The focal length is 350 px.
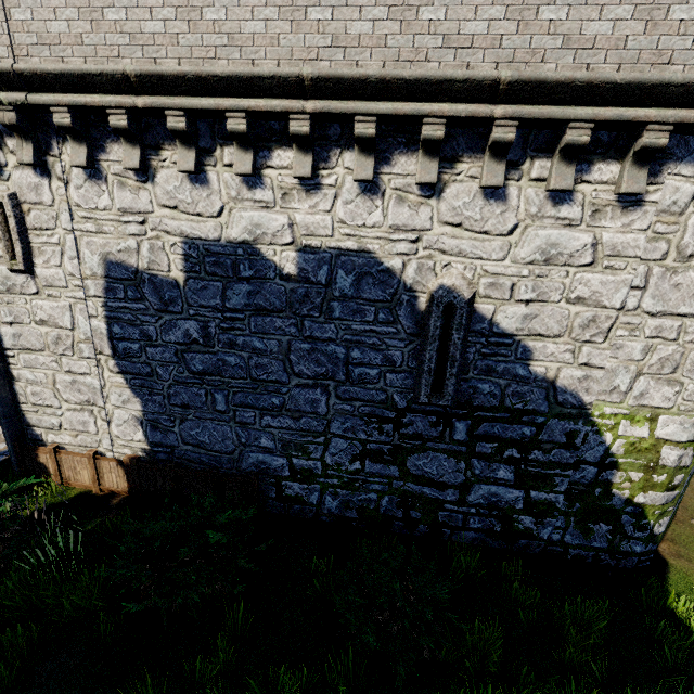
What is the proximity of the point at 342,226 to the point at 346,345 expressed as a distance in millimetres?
2158

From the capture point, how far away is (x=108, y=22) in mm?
5062

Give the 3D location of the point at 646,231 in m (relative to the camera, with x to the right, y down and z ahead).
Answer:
(4.67, -1.80, 5.41)

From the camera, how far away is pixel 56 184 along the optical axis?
6.39 metres

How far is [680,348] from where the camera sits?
5.87m

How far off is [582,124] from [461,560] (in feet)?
26.2

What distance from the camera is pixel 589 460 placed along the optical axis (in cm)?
671

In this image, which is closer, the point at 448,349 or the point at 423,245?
the point at 423,245

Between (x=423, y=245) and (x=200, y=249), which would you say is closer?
(x=423, y=245)

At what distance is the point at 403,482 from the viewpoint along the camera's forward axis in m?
7.42

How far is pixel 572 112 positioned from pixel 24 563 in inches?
470

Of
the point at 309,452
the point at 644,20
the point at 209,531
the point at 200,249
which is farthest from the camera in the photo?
the point at 309,452

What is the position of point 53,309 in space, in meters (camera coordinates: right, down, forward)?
(-6.10, -0.78, 7.22)

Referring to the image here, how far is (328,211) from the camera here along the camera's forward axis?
234 inches

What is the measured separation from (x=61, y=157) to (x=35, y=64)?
1.36 metres

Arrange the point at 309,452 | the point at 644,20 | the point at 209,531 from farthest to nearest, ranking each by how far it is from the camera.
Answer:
the point at 309,452, the point at 209,531, the point at 644,20

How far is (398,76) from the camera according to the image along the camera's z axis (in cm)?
475

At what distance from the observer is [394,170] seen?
5613 mm

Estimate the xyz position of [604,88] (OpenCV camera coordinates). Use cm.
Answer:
(337, -339, 455)

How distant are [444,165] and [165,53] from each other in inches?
176

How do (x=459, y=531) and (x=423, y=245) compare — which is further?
(x=459, y=531)

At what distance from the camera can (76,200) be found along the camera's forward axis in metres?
6.47

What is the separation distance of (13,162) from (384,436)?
8.69 m
